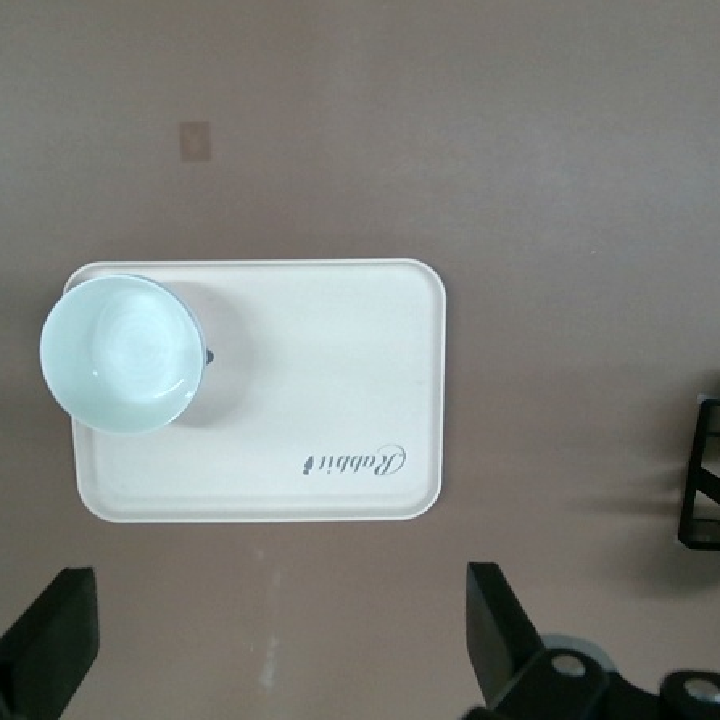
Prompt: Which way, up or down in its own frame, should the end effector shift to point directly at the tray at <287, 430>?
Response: down

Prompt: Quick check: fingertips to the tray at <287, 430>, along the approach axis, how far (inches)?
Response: 14.2

